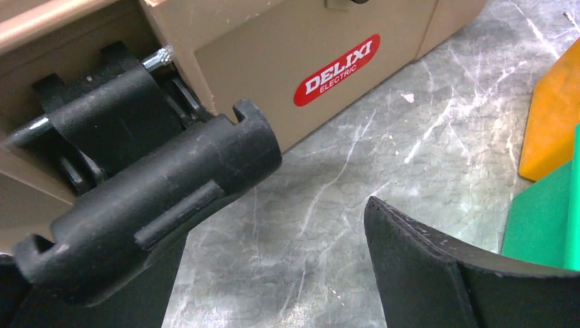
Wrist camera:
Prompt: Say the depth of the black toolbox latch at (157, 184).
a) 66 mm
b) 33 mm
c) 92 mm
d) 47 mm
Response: a)

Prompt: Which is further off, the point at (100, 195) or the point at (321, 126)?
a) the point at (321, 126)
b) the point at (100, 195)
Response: a)

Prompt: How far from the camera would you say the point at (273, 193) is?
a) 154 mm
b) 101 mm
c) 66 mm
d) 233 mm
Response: d)

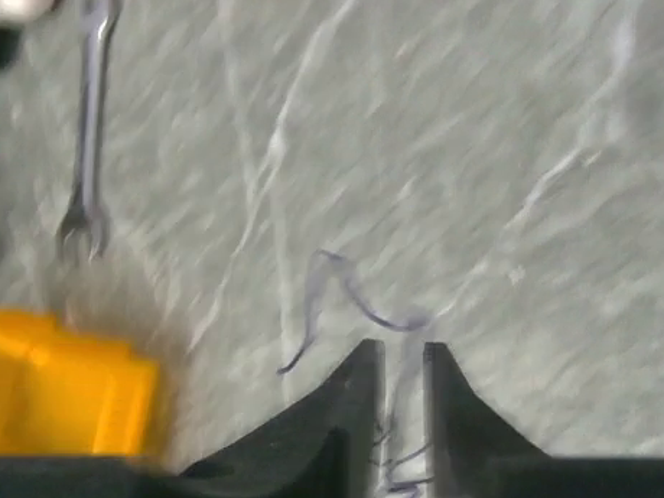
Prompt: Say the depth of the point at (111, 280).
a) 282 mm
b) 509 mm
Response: b)

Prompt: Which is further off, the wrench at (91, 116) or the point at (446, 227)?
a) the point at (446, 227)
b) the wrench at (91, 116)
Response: b)

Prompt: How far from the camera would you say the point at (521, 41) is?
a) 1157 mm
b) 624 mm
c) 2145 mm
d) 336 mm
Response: d)

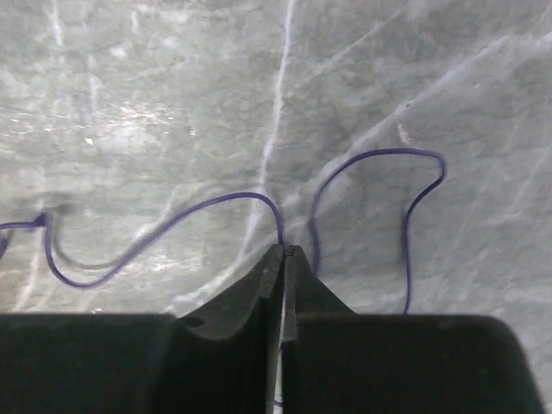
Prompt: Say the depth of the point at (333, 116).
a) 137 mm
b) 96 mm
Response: a)

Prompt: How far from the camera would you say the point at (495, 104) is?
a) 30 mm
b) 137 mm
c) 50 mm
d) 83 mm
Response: b)

